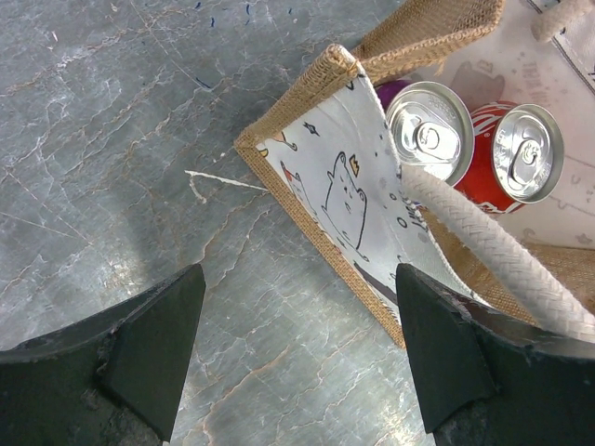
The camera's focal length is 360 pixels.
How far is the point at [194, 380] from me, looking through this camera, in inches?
approximately 9.9 inches
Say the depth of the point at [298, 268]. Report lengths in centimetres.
approximately 27.5 centimetres
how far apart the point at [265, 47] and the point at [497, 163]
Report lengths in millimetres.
approximately 176 millimetres
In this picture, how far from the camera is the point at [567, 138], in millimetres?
approximately 211 millimetres
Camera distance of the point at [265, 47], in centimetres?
approximately 26.0 centimetres
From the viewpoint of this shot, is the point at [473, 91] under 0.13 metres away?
no
